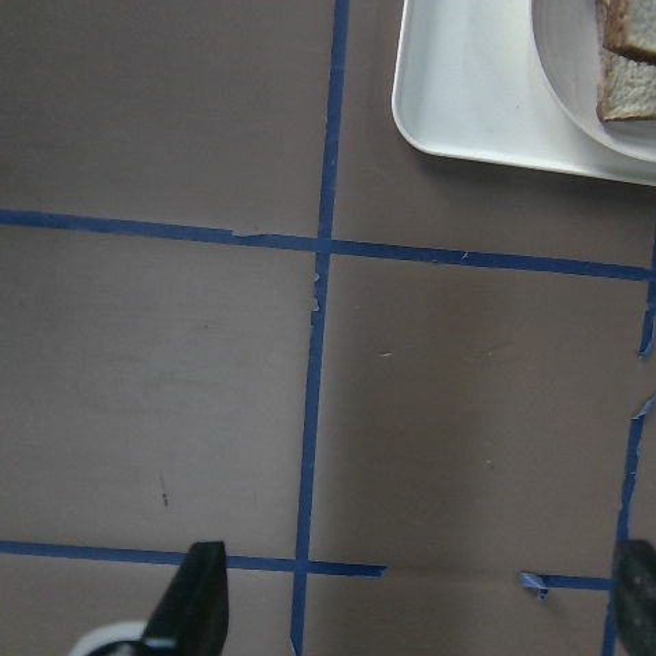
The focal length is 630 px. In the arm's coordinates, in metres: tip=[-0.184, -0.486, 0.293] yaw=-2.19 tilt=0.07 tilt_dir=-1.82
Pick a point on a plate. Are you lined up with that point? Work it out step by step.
Plate: at (563, 22)
Where the gripper would land: (358, 373)
Offset right in the picture: about 0.147 m
Offset up in the picture: about 0.240 m
Picture right, in the arm's axes = (cos(yaw), sin(yaw)) = (cos(-2.19), sin(-2.19)) = (-0.580, -0.814)
Picture up, in the arm's axes = (-sin(yaw), cos(yaw)) = (0.814, -0.580)
Move = offset right * picture right + offset up * picture up = 0.147 * (-0.580, -0.814) + 0.240 * (0.814, -0.580) = (0.110, -0.259) m
Target = tip + move = (-0.184, -0.486) + (0.110, -0.259) = (-0.074, -0.745) m
Length of the move = sqrt(0.110^2 + (-0.259)^2) = 0.281 m
Lined up (within 0.02 m)? 0.281 >= 0.02, so no
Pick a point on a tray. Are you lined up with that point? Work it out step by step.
Tray: at (473, 100)
Where the gripper would land: (358, 373)
Offset right in the picture: about 0.083 m
Offset up in the picture: about 0.188 m
Picture right, in the arm's axes = (cos(yaw), sin(yaw)) = (cos(-2.19), sin(-2.19)) = (-0.580, -0.814)
Picture up, in the arm's axes = (-sin(yaw), cos(yaw)) = (0.814, -0.580)
Move = offset right * picture right + offset up * picture up = 0.083 * (-0.580, -0.814) + 0.188 * (0.814, -0.580) = (0.105, -0.177) m
Target = tip + move = (-0.184, -0.486) + (0.105, -0.177) = (-0.079, -0.663) m
Length of the move = sqrt(0.105^2 + (-0.177)^2) = 0.206 m
Lined up (within 0.02 m)? 0.206 >= 0.02, so no
